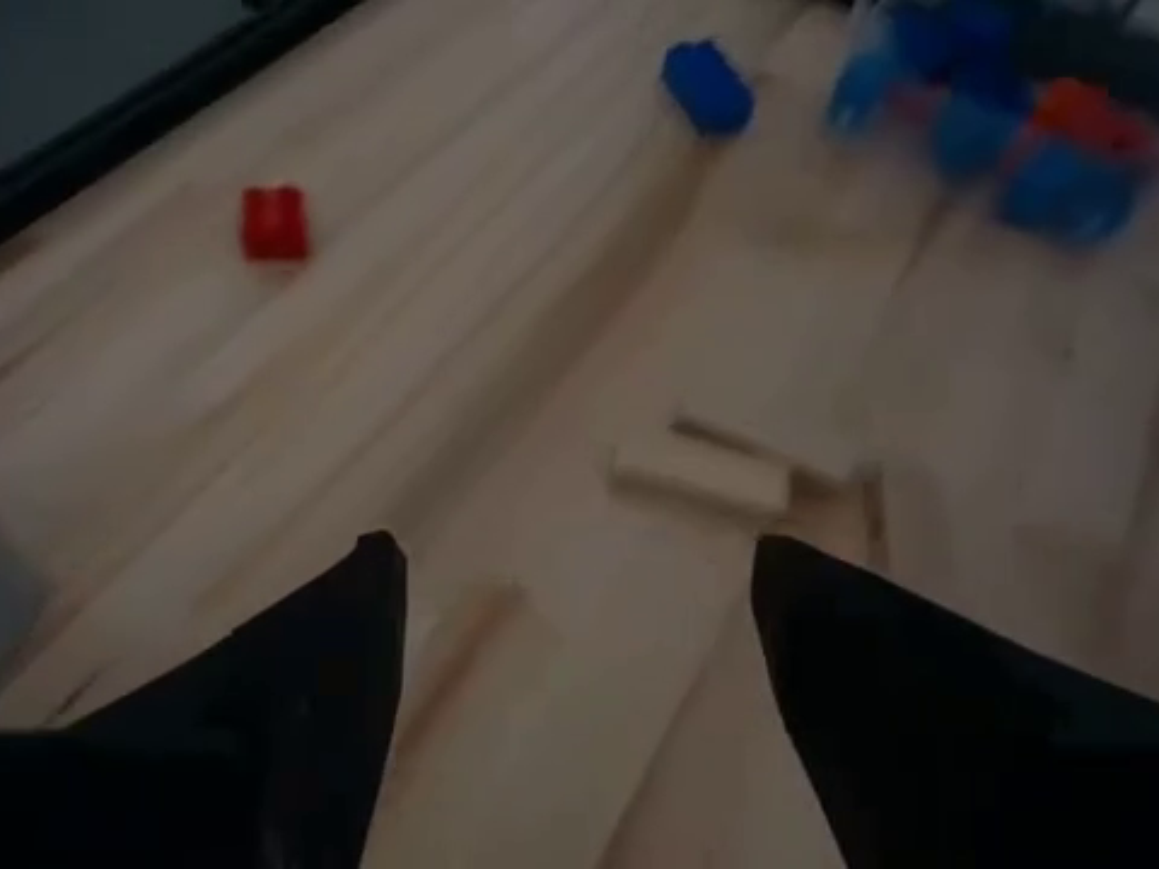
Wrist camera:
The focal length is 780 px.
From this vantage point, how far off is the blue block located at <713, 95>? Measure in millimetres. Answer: 468
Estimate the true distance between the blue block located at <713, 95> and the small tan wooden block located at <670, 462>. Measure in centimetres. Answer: 26
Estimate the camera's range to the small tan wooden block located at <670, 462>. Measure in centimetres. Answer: 33
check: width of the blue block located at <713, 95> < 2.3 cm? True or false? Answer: False
